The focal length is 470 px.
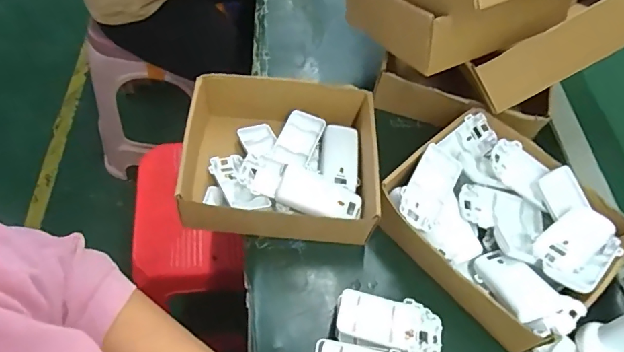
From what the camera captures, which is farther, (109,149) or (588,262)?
(109,149)

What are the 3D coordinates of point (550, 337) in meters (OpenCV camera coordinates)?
(0.210, 0.142, 0.436)

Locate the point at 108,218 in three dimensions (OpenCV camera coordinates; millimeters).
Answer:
(-624, 129, 1399)

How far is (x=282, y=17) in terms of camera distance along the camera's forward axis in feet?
2.41

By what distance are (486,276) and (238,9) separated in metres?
0.88

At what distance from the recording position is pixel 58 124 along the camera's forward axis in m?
1.47

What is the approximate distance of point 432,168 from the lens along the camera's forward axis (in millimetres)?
513

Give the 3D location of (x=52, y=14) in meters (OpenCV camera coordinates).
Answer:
(-0.903, -0.561, 1.558)

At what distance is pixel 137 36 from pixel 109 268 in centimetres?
81.3

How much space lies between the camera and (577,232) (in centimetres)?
49.5

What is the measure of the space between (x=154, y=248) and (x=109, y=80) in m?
0.54

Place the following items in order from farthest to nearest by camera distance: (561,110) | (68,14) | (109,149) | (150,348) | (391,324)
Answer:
(68,14) > (109,149) > (561,110) > (391,324) > (150,348)

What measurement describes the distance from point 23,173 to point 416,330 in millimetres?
1659

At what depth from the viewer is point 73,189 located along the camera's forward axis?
4.601ft

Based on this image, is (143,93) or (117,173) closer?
(117,173)

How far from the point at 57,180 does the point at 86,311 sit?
119.7cm

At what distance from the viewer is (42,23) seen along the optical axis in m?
1.57

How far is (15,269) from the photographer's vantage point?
0.876 ft

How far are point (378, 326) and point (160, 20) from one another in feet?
2.96

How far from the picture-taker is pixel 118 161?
132.1 cm

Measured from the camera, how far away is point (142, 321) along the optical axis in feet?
1.22

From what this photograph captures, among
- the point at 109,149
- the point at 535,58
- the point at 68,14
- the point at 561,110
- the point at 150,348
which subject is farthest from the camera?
the point at 68,14

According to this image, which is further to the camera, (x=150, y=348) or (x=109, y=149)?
(x=109, y=149)
